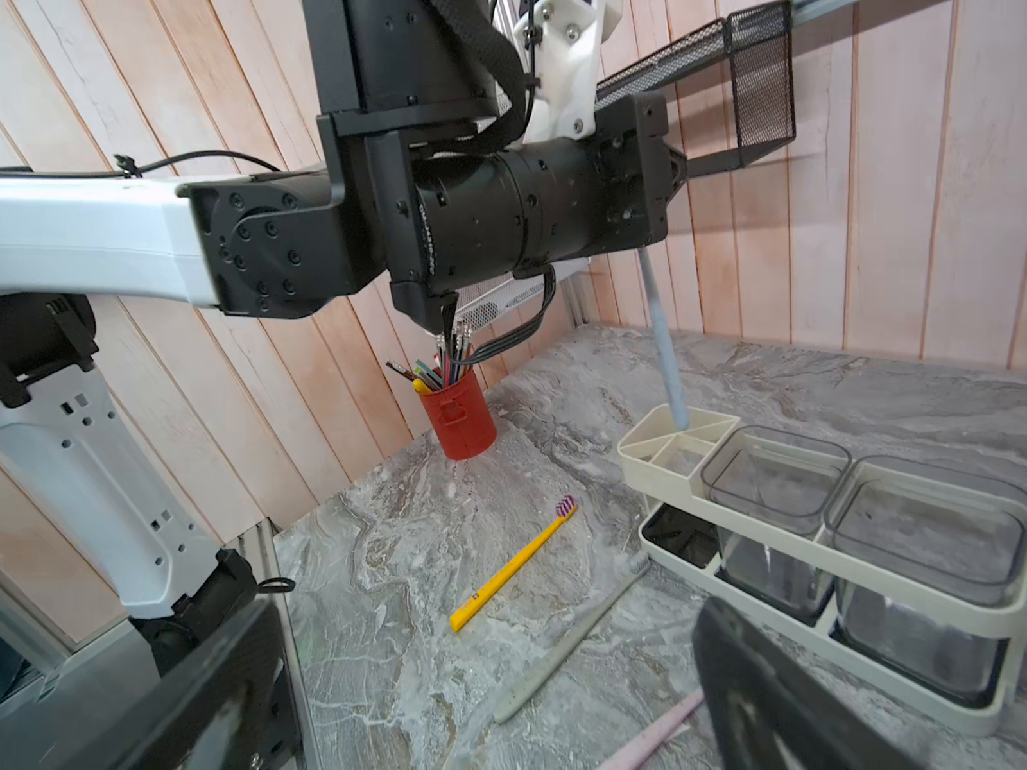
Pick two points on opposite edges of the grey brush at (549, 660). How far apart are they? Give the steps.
Actual size ≈ 18.3 cm
Edge pixels: (494, 719), (648, 557)
Size in pixels = √((648 − 494)² + (719 − 557)²) = 224 px
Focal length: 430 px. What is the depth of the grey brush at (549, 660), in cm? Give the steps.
Depth = focal length × actual size ÷ size in pixels = 430 × 18.3 ÷ 224 = 35.1 cm
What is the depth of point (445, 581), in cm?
48.1
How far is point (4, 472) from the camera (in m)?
0.55
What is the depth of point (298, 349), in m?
0.70
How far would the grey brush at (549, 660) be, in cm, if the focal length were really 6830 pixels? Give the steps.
Depth = focal length × actual size ÷ size in pixels = 6830 × 18.3 ÷ 224 = 558.0 cm
